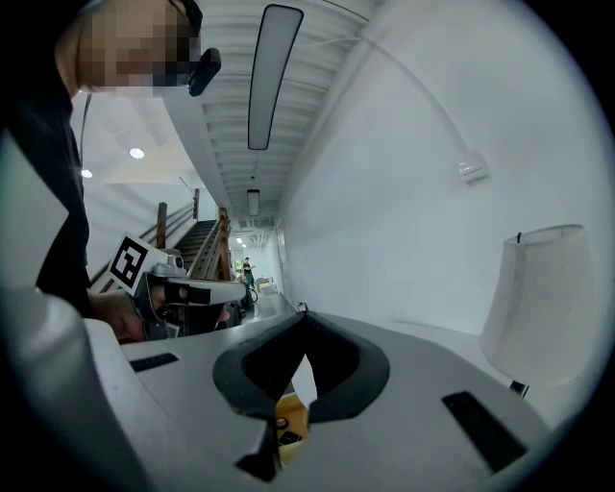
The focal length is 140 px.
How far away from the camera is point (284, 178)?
8.347ft

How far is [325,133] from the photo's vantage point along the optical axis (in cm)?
113.5

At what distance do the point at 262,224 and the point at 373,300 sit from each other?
15.005ft

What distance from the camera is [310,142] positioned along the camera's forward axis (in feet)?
4.756

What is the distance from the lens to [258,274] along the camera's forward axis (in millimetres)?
5173

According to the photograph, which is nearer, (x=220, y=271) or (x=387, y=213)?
(x=387, y=213)

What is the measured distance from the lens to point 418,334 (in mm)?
442

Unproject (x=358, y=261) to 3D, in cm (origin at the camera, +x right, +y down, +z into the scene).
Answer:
(34.8, 13.1, 93.8)

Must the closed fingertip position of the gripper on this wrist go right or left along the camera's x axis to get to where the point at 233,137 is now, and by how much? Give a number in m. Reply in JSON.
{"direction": "left", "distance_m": 0.867}

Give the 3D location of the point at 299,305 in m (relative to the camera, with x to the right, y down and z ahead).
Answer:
(-0.116, 0.948, 2.086)

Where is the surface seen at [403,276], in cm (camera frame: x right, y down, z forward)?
(46.4, 16.4, 61.8)

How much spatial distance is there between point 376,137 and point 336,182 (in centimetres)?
47.1

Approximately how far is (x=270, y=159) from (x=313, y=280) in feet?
5.984

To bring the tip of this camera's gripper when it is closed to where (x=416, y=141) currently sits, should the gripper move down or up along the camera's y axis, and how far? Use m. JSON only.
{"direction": "up", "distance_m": 0.481}

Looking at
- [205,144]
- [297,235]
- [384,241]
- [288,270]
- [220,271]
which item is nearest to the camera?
[384,241]

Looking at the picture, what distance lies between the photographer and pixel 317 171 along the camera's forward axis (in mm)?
1379

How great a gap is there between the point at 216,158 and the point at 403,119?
2.165 metres

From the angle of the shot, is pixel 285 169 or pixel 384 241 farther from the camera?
pixel 285 169

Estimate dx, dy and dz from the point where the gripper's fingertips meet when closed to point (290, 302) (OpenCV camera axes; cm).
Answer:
(-39.5, 142.1, 330.1)

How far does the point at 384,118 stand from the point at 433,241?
0.655m

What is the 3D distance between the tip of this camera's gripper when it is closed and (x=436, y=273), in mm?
635

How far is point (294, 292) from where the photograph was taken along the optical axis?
2.872m

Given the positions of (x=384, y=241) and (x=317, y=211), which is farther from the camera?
(x=317, y=211)

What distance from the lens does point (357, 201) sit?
2.917ft

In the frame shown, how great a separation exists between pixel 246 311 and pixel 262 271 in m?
2.101

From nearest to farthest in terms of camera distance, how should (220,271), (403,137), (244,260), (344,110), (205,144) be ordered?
1. (403,137)
2. (344,110)
3. (205,144)
4. (220,271)
5. (244,260)

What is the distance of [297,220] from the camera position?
2201 mm
